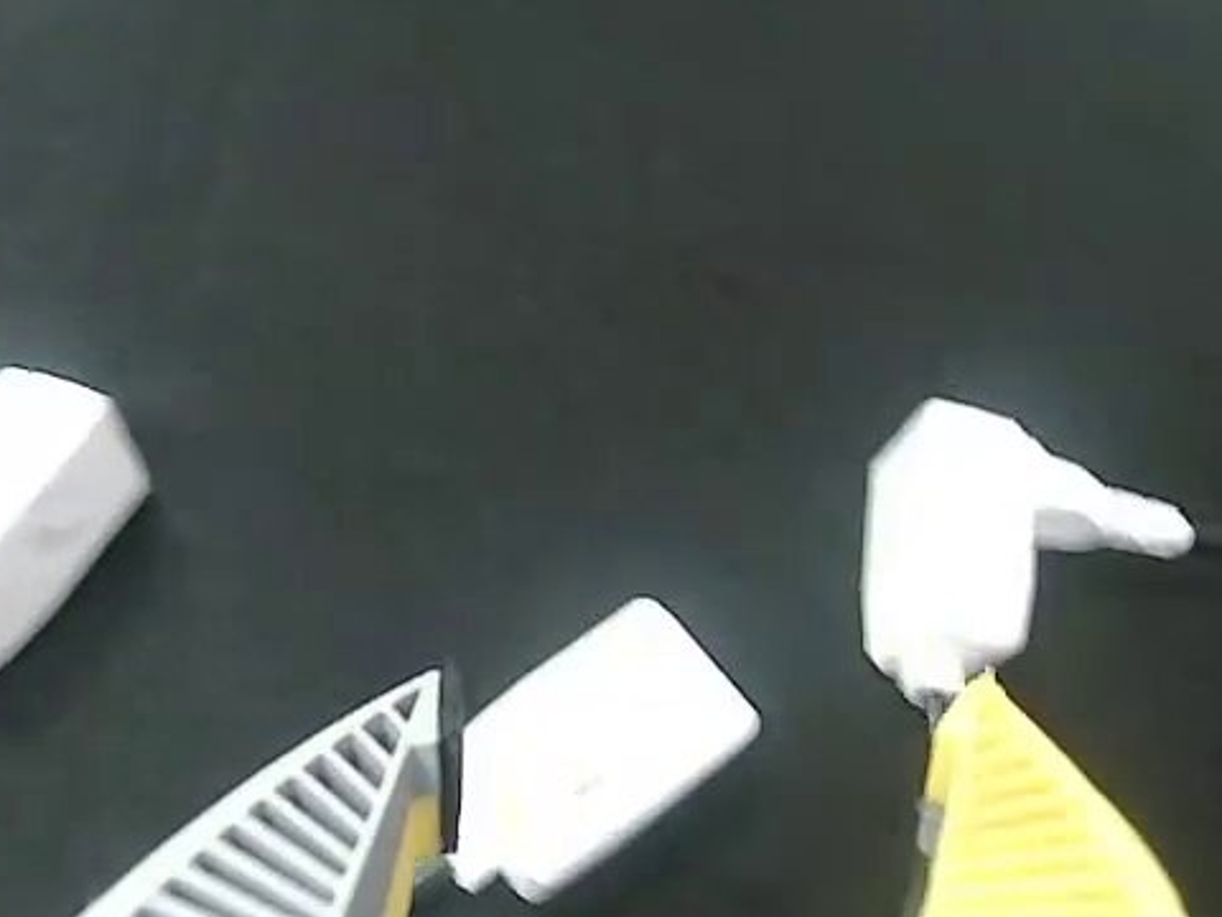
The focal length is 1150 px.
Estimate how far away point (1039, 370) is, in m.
0.28
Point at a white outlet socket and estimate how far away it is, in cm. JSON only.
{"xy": [602, 752], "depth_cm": 19.6}
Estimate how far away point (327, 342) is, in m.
0.26
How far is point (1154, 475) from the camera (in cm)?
26.5
